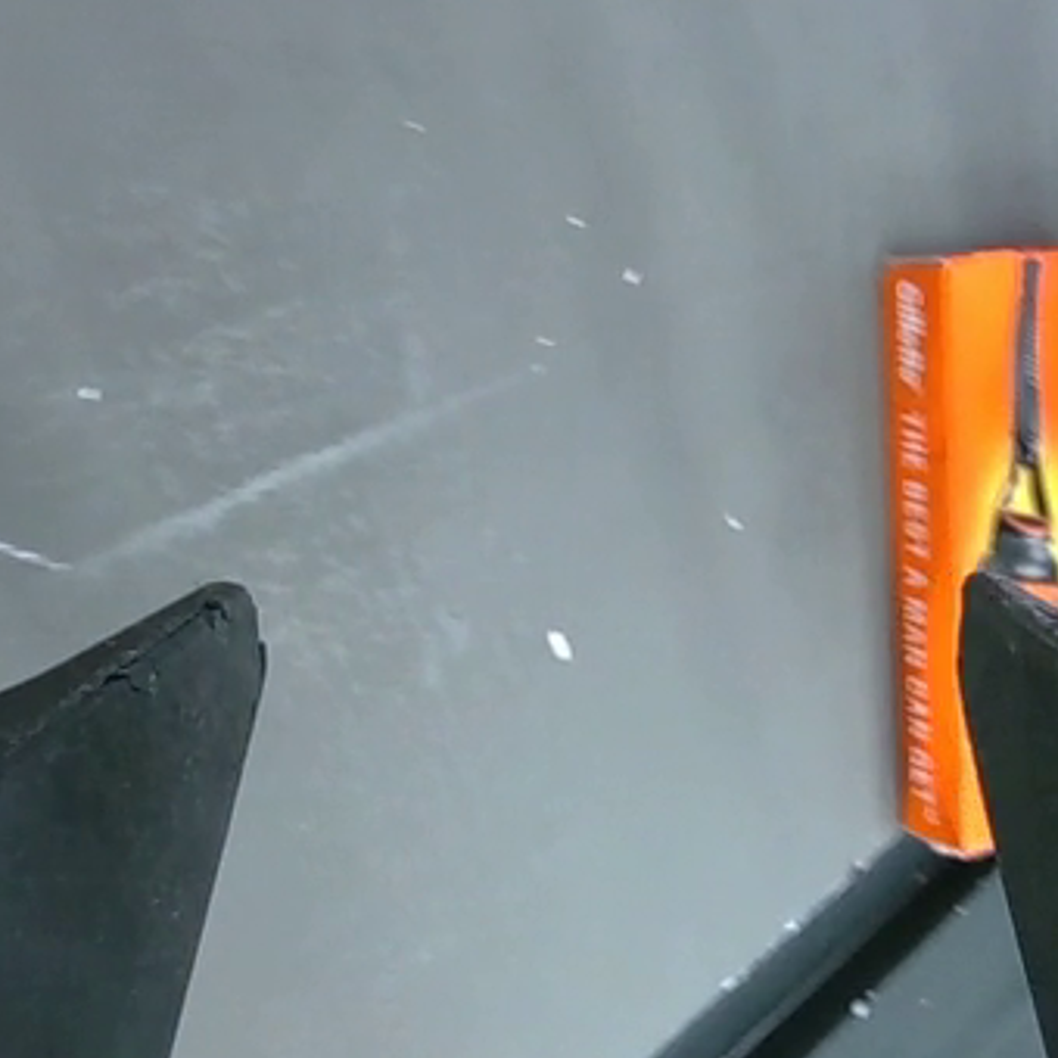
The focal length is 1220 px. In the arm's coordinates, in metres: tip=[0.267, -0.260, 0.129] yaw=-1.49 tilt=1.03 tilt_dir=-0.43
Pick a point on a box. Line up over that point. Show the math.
Box: at (1009, 374)
Where the gripper would land: (243, 542)
Gap right in the image ≈ 0.224 m
Gap up in the image ≈ 0.036 m
Image right, in the arm's axes = (cos(yaw), sin(yaw)) = (cos(-1.49), sin(-1.49)) = (0.081, -0.997)
Image up, in the arm's axes = (-sin(yaw), cos(yaw)) = (0.997, 0.081)
Move = gap right × image right + gap up × image up = 0.224 × (0.081, -0.997) + 0.036 × (0.997, 0.081) = (0.054, -0.220) m
Goal = tip + move = (0.267, -0.260) + (0.054, -0.220) = (0.321, -0.480) m
Distance to move = √(0.054² + (-0.220)²) = 0.227 m
Lined up before moving (within 0.02 m)? 0.227 ≥ 0.02, so no
